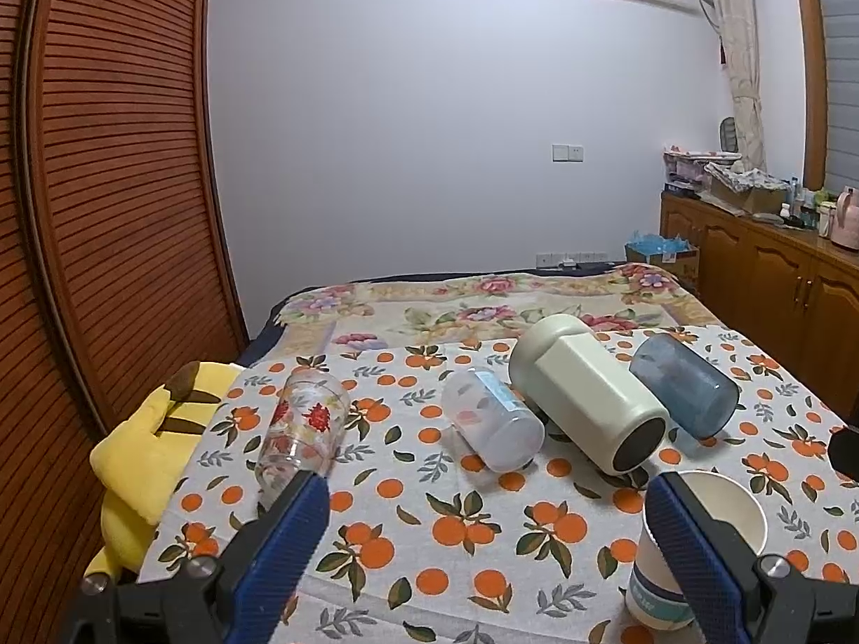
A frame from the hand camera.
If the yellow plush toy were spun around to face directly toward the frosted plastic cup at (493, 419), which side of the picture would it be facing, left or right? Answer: Right.
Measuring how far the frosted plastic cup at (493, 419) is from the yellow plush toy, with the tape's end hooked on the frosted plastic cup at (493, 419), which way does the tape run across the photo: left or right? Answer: Left.
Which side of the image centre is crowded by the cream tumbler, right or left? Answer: Right.
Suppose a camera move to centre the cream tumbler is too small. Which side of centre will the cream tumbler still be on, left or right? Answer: Right.
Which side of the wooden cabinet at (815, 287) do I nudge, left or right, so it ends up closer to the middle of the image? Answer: Right.
